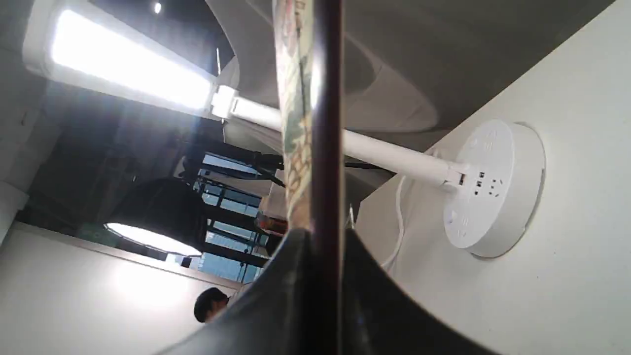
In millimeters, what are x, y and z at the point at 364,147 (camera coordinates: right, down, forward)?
(48, -7, 476)

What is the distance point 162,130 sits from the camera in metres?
5.168

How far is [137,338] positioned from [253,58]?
286.8cm

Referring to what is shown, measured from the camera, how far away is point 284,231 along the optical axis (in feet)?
8.950

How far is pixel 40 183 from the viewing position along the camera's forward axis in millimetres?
4466

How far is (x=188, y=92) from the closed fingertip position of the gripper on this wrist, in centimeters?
27.4

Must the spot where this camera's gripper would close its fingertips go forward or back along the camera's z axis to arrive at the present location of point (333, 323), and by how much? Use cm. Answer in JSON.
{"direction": "back", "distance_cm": 3.0}

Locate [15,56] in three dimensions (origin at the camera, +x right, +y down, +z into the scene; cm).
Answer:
(-265.2, -84.6, 390.3)

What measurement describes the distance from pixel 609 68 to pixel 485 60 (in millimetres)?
1482

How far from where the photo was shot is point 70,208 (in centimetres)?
459.5

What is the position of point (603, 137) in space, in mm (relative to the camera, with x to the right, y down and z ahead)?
(225, -13, 356)

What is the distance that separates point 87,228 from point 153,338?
4.912 feet

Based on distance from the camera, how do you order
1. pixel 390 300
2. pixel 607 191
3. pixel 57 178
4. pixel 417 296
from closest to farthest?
pixel 390 300 < pixel 607 191 < pixel 417 296 < pixel 57 178

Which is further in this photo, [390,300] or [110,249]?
[110,249]

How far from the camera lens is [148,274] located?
429.3 cm

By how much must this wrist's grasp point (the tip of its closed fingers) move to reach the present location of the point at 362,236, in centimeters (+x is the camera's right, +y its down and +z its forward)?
(10.1, 16.5, 92.5)

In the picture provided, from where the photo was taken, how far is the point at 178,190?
3.544 m

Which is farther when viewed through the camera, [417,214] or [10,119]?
[10,119]

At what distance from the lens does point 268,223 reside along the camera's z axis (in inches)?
109.37

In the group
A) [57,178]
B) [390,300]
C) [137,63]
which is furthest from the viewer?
[57,178]

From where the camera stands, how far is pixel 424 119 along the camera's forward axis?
2.254 metres

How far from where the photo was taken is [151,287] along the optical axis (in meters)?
4.199

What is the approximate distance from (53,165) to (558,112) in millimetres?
5138

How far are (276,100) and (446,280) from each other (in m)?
2.034

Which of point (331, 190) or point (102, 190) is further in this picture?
point (102, 190)

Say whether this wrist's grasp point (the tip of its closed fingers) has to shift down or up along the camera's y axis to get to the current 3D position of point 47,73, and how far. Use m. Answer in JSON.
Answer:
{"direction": "up", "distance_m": 0.065}

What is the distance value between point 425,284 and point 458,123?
66.52 inches
